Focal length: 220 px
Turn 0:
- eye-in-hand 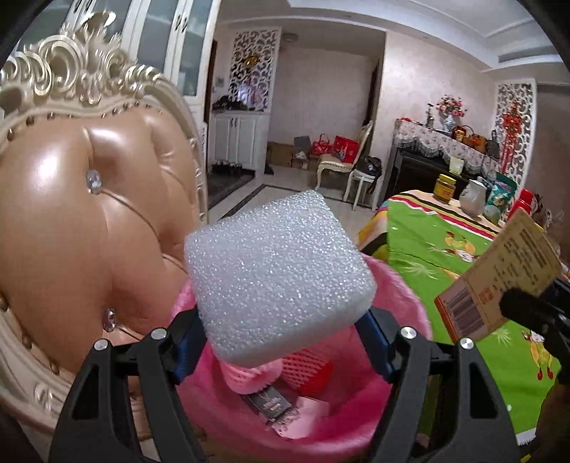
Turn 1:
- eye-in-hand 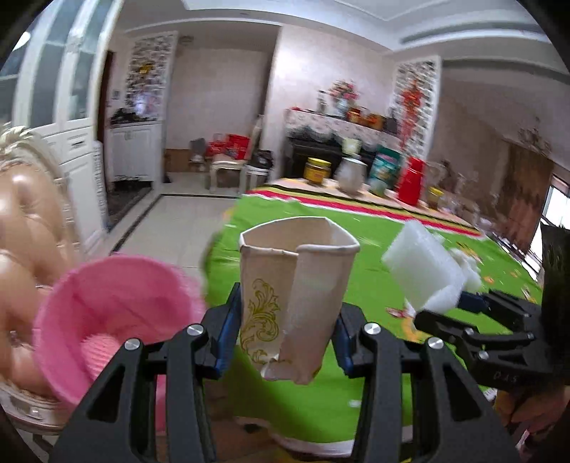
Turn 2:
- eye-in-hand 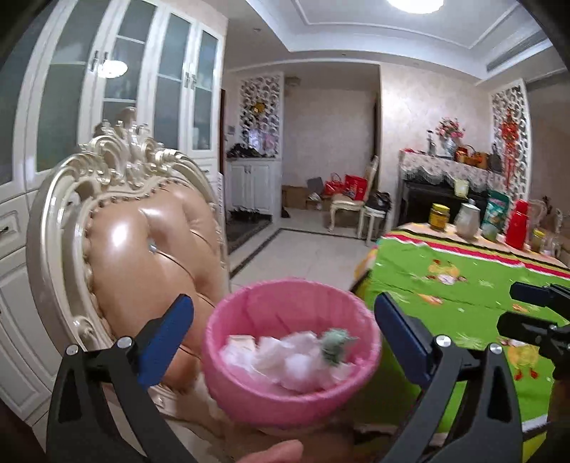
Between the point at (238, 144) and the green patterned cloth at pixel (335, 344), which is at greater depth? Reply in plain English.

The more distant is the point at (238, 144).

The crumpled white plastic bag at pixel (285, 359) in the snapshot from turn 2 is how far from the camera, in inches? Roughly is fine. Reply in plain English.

I'd estimate 10 inches.

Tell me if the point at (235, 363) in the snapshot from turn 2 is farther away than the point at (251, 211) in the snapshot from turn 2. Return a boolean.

False

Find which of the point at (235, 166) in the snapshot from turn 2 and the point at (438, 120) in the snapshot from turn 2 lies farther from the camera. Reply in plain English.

The more distant is the point at (235, 166) in the snapshot from turn 2.

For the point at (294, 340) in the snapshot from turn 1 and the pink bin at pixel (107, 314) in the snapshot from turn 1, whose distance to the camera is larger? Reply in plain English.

Looks like the pink bin at pixel (107, 314) in the snapshot from turn 1.

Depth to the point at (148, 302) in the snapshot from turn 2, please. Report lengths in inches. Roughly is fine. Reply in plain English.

The camera is 9 inches from the point at (148, 302) in the snapshot from turn 2.

